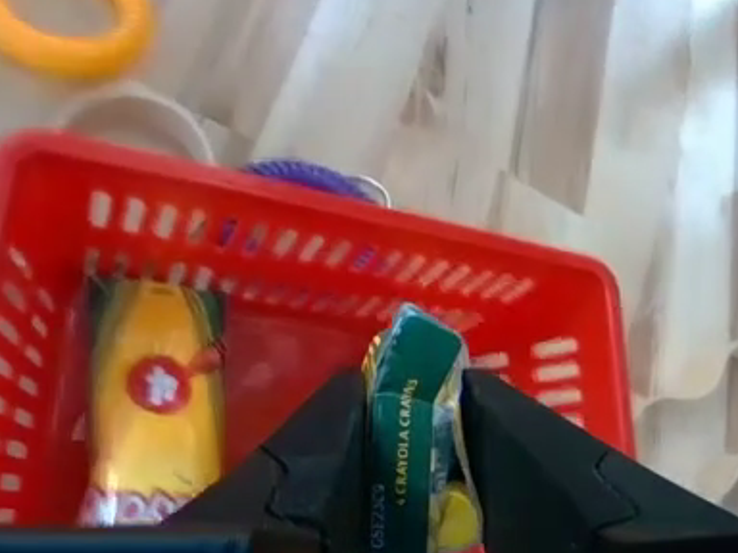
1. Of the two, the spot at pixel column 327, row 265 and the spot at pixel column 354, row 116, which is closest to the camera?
The spot at pixel column 327, row 265.
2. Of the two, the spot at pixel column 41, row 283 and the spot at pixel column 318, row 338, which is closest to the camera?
The spot at pixel column 41, row 283.
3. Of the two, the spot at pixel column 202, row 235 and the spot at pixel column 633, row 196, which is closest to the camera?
The spot at pixel column 202, row 235.
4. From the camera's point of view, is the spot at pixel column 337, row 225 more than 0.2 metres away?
No.
